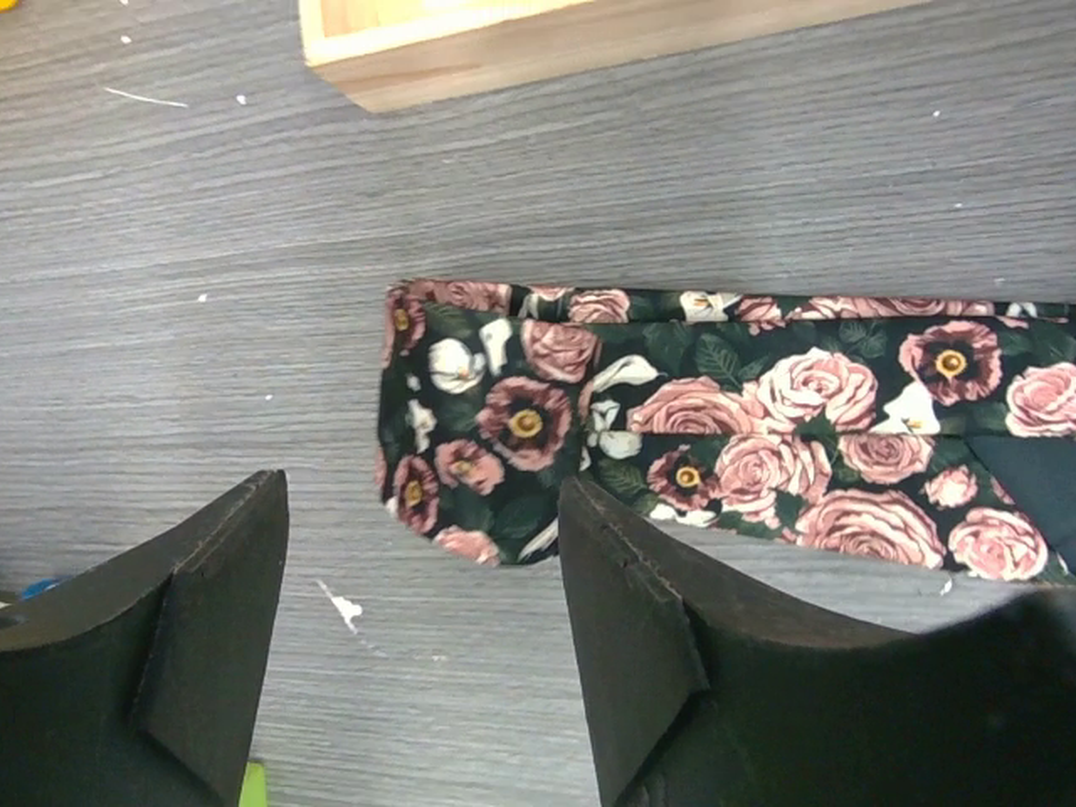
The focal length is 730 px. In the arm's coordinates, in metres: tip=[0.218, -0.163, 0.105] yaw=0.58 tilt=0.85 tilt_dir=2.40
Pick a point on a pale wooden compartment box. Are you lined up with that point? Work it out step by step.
Pale wooden compartment box: at (404, 51)
Where the gripper would land if it went straight down: (458, 472)
Offset right in the picture ≈ -0.018 m
Offset up in the picture ≈ 0.111 m
Picture right, in the arm's axes = (cos(yaw), sin(yaw)) = (cos(0.58), sin(0.58)) = (0.836, 0.548)
Picture up, in the arm's axes = (-sin(yaw), cos(yaw)) = (-0.548, 0.836)
Move = offset right × picture right + offset up × picture up = -0.018 × (0.836, 0.548) + 0.111 × (-0.548, 0.836) = (-0.076, 0.083) m
Target = tip + move = (0.218, -0.163) + (-0.076, 0.083) = (0.142, -0.080) m
Distance to move = √((-0.076)² + 0.083²) = 0.113 m
Lined up (within 0.02 m)? 0.113 ≥ 0.02, so no
